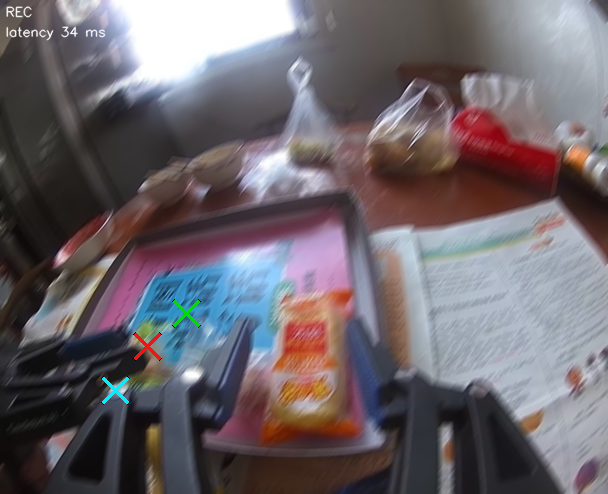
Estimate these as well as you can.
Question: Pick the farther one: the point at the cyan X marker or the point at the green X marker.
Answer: Probably the point at the green X marker.

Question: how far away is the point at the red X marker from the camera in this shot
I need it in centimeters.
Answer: That's 16 centimeters.

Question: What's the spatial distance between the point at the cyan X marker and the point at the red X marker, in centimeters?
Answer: Best guess: 12 centimeters.

